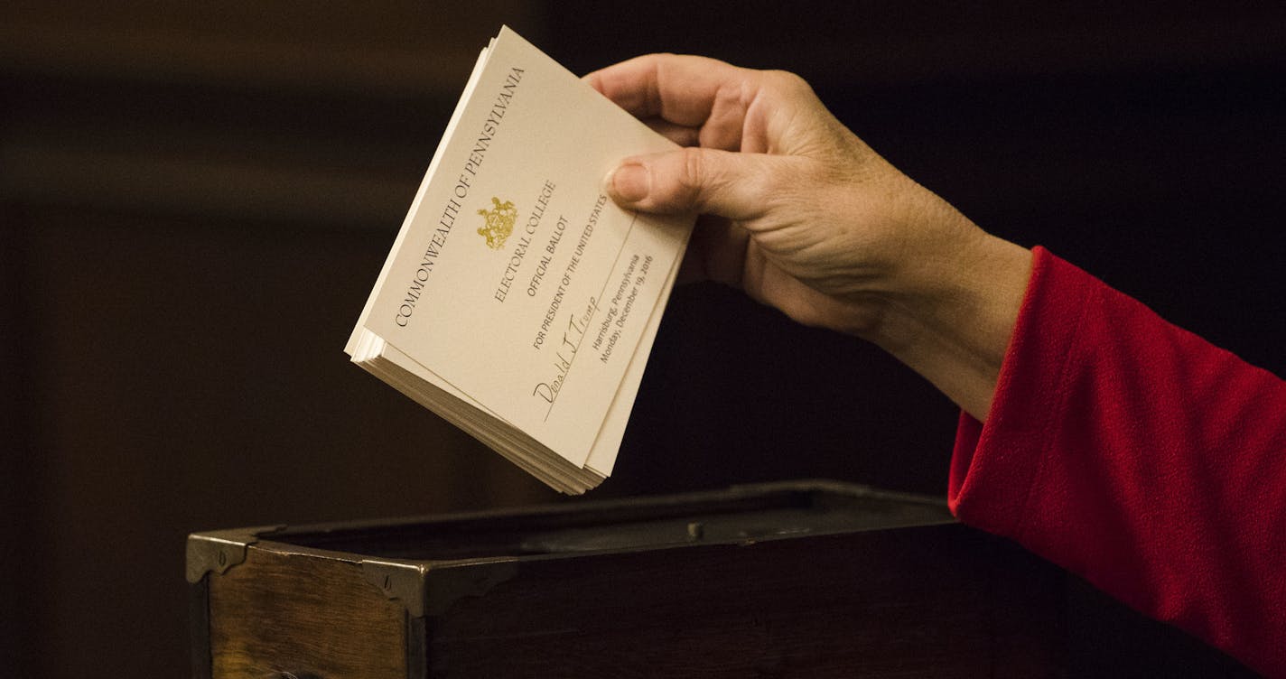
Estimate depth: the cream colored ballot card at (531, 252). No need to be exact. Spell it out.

seventy-four centimetres

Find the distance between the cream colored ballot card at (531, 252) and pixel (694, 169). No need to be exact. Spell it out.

eight centimetres

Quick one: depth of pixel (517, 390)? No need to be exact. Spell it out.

seventy-three centimetres

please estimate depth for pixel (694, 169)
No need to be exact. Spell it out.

seventy-seven centimetres

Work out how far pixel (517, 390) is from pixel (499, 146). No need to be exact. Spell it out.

nine centimetres

